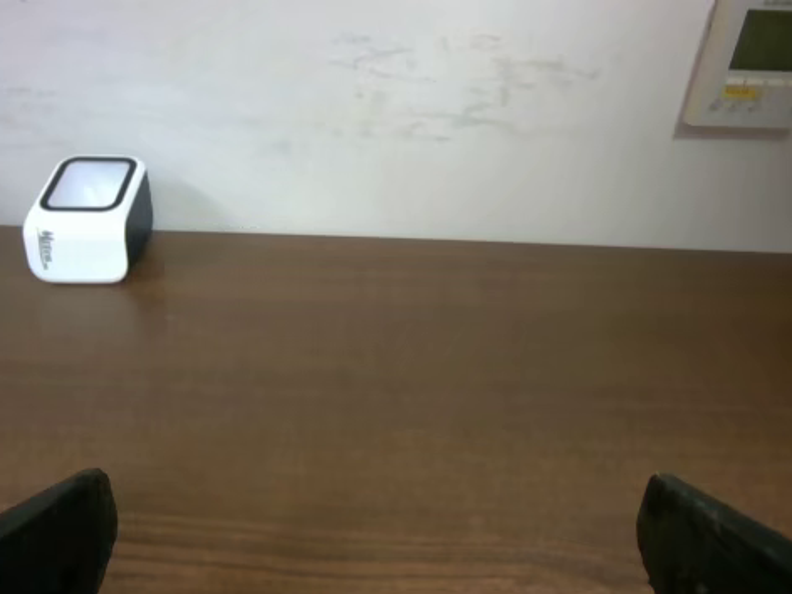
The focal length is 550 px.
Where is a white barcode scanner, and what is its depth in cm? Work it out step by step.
Position in the image: (86, 229)
Opposite edges: (26, 219), (151, 219)
Span in the image = 151 - 26 = 125 px
Actual span ≈ 11.6 cm
Distance from the camera = focal length · actual span / span in the image = 550 · 11.6 / 125 = 51.0 cm
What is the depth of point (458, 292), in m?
0.52
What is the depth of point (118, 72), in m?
0.55
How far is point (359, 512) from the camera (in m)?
0.29
